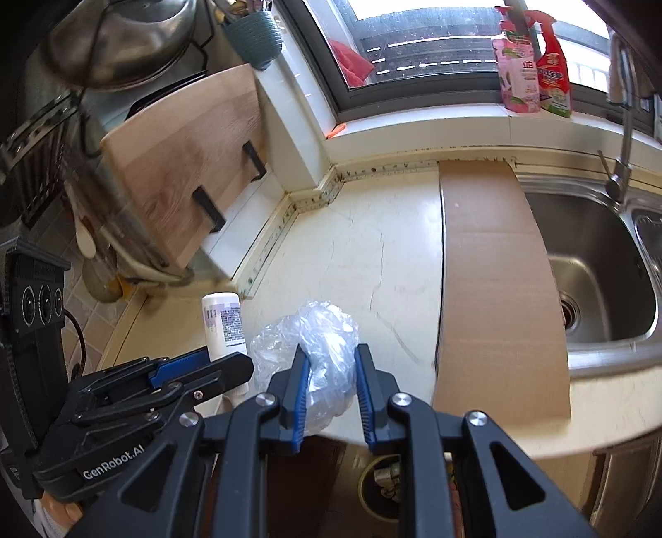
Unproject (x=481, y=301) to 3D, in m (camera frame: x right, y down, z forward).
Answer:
(0.186, 0.021, 0.274)

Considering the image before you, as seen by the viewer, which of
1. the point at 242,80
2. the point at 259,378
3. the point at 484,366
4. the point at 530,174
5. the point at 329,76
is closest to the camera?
the point at 259,378

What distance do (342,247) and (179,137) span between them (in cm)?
32.1

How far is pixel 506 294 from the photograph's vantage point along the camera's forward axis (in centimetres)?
26.4

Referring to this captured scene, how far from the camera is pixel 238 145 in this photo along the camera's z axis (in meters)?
0.372

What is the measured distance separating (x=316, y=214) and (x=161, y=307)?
1.652 feet

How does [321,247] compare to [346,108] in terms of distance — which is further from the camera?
[346,108]

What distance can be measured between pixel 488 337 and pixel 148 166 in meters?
0.442

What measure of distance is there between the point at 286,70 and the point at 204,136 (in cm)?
29.3

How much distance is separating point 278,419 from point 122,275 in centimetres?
62.5

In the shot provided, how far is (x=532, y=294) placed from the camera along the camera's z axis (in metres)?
0.246

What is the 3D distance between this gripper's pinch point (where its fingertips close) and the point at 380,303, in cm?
22.5

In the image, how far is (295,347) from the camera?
0.122 m

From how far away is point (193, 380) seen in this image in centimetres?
11.2

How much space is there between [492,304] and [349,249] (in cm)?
25.2

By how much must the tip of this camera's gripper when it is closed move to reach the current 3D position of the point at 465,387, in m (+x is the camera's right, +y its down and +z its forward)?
(0.140, 0.071, 0.095)

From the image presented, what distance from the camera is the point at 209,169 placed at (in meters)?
0.326

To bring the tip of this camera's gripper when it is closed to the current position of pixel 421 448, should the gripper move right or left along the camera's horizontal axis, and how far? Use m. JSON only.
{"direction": "right", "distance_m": 0.024}

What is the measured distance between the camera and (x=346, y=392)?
0.109 m

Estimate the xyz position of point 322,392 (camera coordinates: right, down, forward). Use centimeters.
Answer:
(-0.4, 4.8, 10.6)

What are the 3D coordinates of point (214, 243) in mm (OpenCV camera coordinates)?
(-206, -73, 411)

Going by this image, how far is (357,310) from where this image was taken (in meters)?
0.352

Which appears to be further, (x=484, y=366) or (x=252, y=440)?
(x=484, y=366)

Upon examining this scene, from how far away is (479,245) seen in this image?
32.3 centimetres

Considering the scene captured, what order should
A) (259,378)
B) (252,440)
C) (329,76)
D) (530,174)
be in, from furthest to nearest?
(329,76) → (530,174) → (259,378) → (252,440)

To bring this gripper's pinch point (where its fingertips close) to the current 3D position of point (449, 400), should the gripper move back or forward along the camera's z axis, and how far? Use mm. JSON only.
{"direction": "forward", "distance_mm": 94}

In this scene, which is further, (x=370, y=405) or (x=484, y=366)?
(x=484, y=366)
